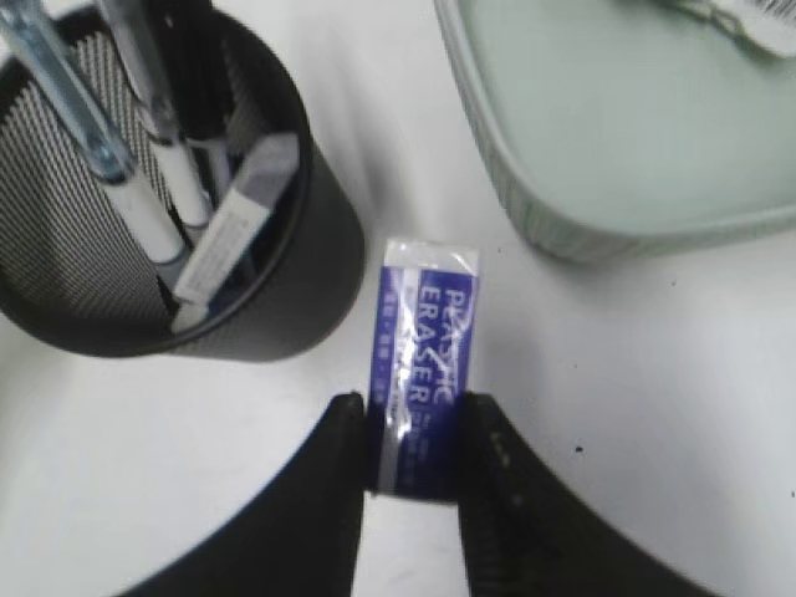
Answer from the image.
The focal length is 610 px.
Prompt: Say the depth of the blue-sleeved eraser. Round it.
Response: Roughly 0.12 metres from the viewpoint.

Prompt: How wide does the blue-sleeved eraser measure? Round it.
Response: 0.02 metres

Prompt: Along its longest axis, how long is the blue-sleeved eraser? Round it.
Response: Roughly 0.05 metres.

